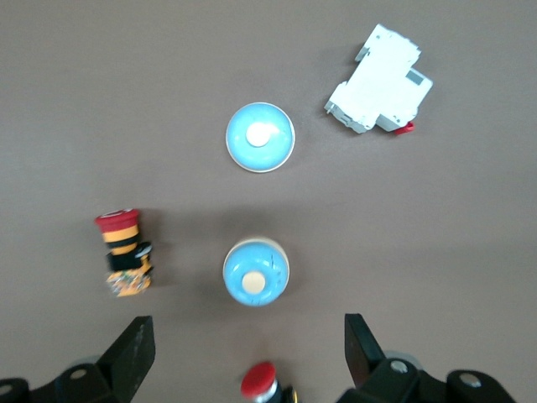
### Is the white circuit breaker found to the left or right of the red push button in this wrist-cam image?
right

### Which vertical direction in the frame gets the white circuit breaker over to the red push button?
down

